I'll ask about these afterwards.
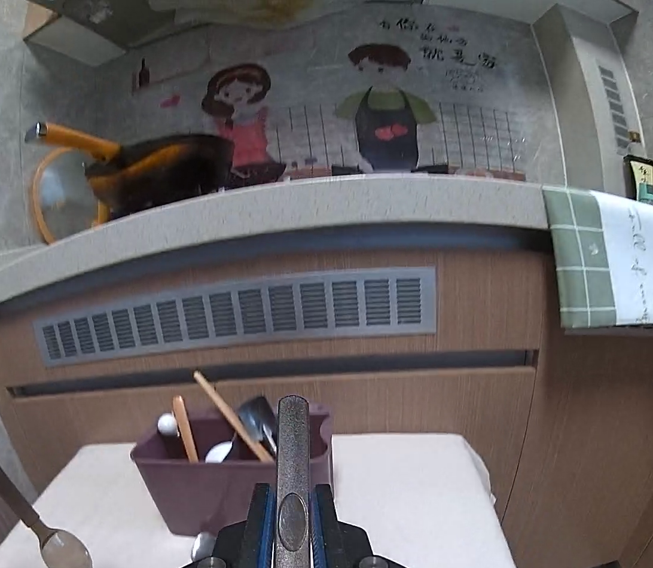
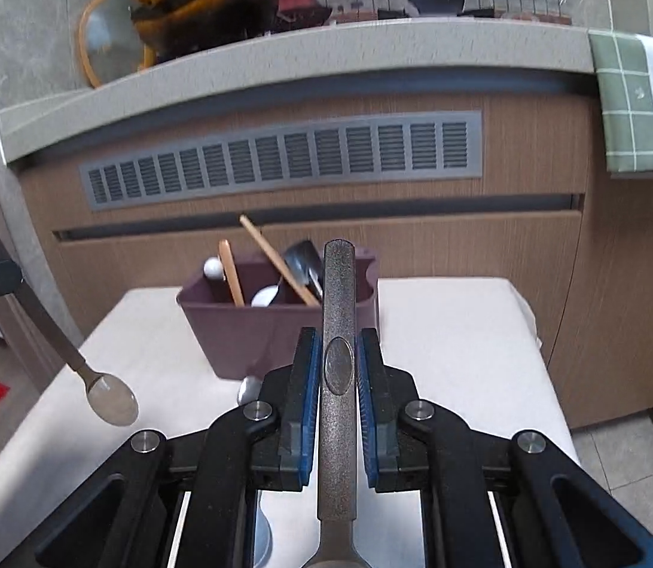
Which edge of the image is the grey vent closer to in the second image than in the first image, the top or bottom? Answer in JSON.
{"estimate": "top"}
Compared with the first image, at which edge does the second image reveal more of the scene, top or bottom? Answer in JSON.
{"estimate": "bottom"}
